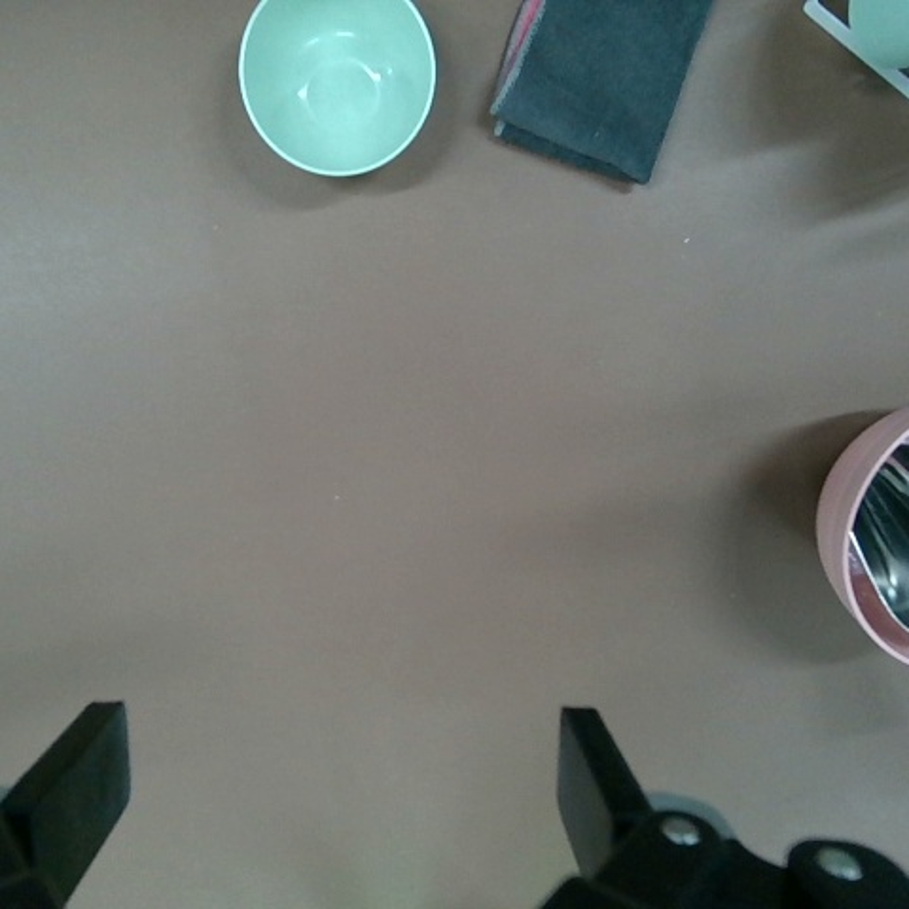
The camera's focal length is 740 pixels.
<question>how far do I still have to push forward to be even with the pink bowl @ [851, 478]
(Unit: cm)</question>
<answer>roughly 32.0 centimetres</answer>
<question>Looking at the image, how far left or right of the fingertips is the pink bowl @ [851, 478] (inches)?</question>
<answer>right 12.4 inches</answer>
